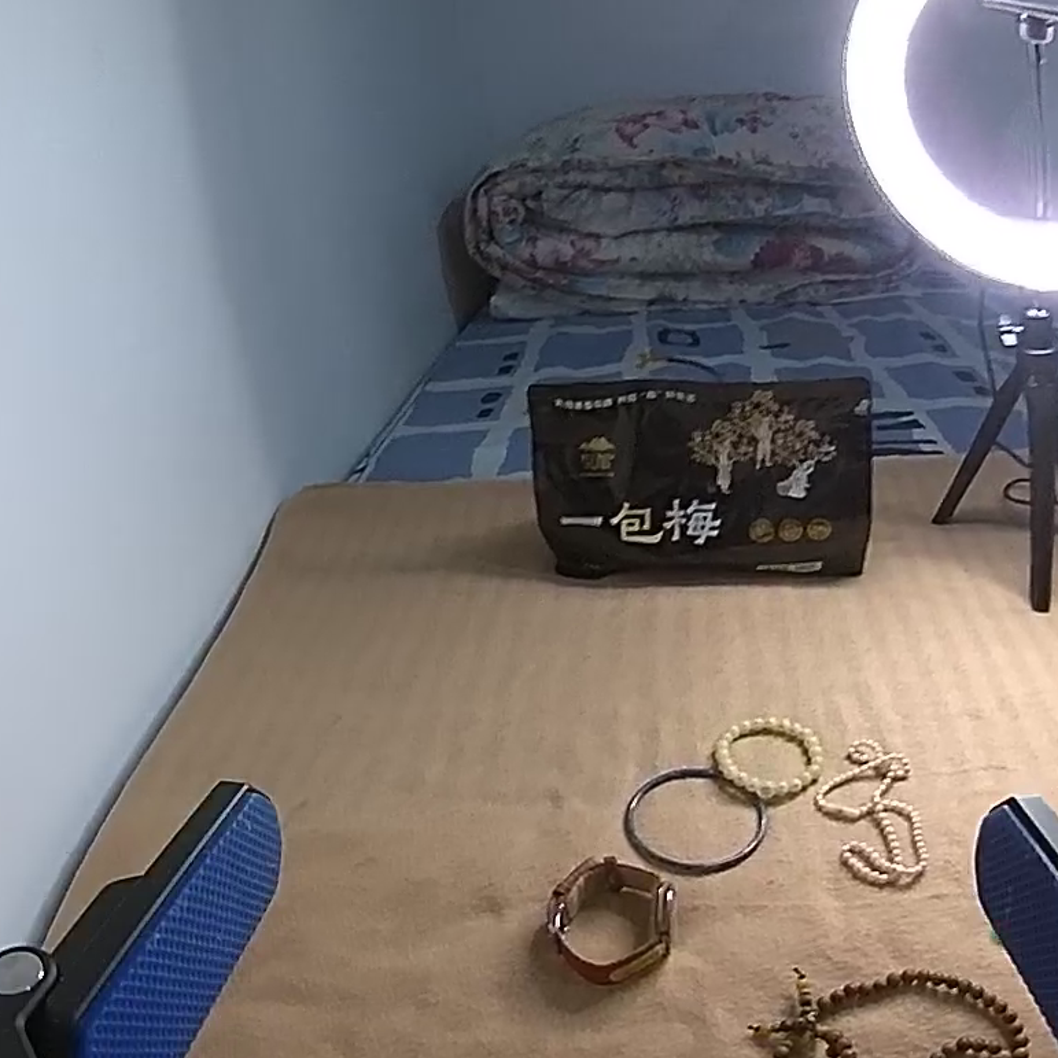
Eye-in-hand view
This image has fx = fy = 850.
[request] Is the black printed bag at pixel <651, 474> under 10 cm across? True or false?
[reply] false
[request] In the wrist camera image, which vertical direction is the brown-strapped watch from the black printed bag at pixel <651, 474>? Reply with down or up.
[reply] down
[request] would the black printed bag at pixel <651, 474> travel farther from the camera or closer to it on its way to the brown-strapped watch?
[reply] closer
